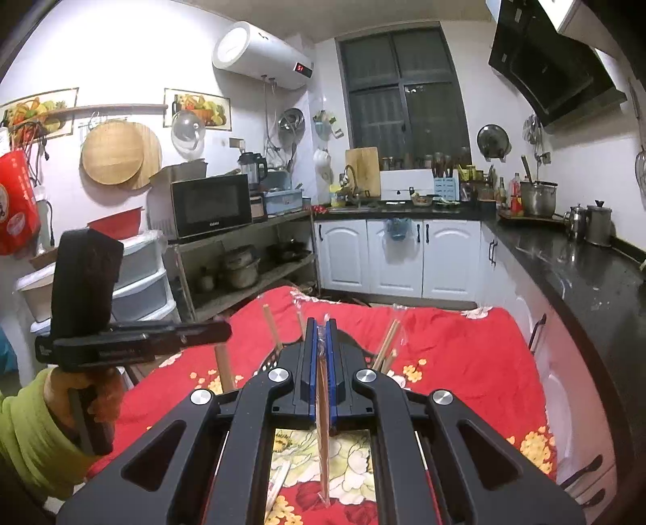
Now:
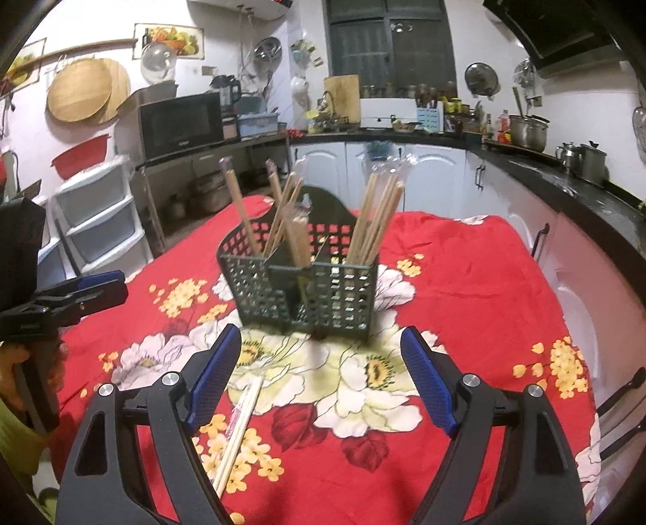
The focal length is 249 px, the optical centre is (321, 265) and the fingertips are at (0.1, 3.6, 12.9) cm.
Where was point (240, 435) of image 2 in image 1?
[273, 499]
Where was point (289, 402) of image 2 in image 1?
[309, 480]
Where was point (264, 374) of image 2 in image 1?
[291, 459]
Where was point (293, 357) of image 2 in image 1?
[314, 448]
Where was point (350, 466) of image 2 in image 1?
[349, 521]
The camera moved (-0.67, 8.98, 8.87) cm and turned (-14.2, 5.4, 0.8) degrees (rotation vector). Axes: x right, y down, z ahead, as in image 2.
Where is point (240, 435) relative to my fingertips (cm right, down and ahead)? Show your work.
Same point in image 1: (273, 499)
Lens distortion: too large to triangulate
Depth by eye ≈ 18.2 cm
Right of the camera ≈ -7.6 cm
Down from the camera ≈ 15.9 cm
Offset = (right, down, depth) - fingertips = (-7.6, 15.9, 18.2) - (0.1, 3.6, 12.9) = (-7.7, 12.3, 5.3) cm
Would closing now pinch that exact spot? no
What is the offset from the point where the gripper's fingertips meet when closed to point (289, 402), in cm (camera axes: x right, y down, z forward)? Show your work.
Same point in image 1: (309, 480)
Lens distortion: too large to triangulate
Depth by eye ≈ 21.5 cm
Right of the camera ≈ -3.1 cm
Down from the camera ≈ 13.4 cm
Offset = (right, down, depth) - fingertips = (-3.1, 13.4, 21.5) - (0.1, 3.6, 12.9) = (-3.2, 9.8, 8.6) cm
Would closing now pinch that exact spot? no
